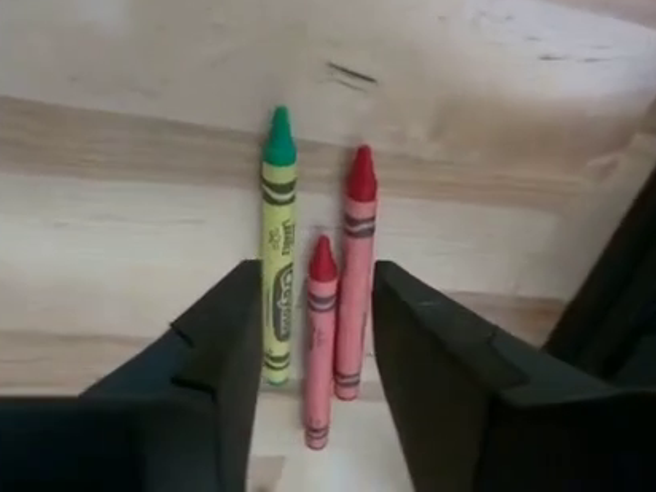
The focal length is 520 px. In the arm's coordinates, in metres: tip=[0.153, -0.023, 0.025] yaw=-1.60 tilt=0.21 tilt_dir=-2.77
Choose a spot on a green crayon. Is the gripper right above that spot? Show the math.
Green crayon: pixel (277, 238)
Where the gripper would land: (305, 198)
Offset right in the image ≈ -0.008 m
Offset up in the image ≈ -0.007 m
Image right, in the arm's axes = (cos(yaw), sin(yaw)) = (cos(-1.60), sin(-1.60)) = (-0.029, -1.000)
Image up, in the arm's axes = (-sin(yaw), cos(yaw)) = (1.000, -0.029)
Move = offset right * image right + offset up * image up = -0.008 * (-0.029, -1.000) + (-0.007) * (1.000, -0.029) = (-0.007, 0.008) m
Target = tip + move = (0.153, -0.023) + (-0.007, 0.008) = (0.146, -0.015) m
Distance to move = sqrt((-0.007)^2 + 0.008^2) = 0.011 m
Lined up (within 0.02 m)? 0.011 < 0.02, so yes
